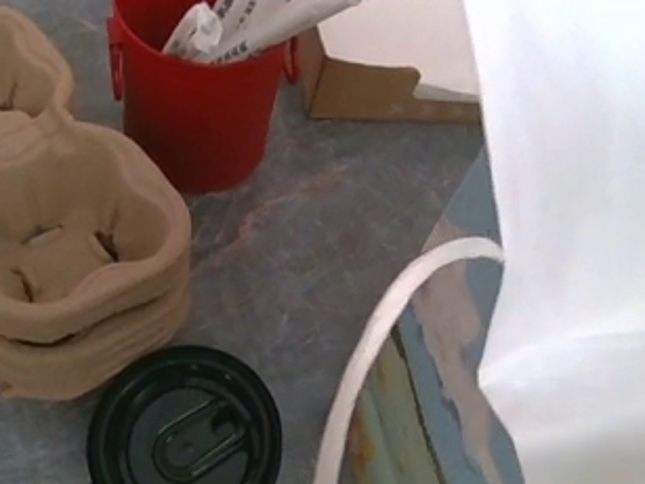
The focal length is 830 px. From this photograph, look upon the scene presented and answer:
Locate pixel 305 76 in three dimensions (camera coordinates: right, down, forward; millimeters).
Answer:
(-12, -110, 555)

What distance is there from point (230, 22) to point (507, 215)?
314mm

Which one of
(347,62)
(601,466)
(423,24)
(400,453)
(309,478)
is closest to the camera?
(601,466)

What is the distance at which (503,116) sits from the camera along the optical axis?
183 millimetres

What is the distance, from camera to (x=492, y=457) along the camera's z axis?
27.5 cm

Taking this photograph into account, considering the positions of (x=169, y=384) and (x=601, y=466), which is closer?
(x=601, y=466)

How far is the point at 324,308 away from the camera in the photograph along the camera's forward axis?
488 mm

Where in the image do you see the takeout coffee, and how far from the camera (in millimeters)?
(185,447), 386 millimeters

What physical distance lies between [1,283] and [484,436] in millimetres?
208

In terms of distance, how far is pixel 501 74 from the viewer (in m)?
0.18

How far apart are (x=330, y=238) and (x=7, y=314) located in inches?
9.16

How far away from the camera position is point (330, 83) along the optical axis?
0.53m

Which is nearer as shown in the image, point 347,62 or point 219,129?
point 219,129

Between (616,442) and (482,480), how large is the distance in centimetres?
10.8

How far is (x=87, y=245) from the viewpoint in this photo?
400mm

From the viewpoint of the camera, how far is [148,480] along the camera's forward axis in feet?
1.25

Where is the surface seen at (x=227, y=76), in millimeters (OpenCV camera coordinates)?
(-49, -85, 425)

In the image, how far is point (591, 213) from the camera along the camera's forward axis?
19.5 cm
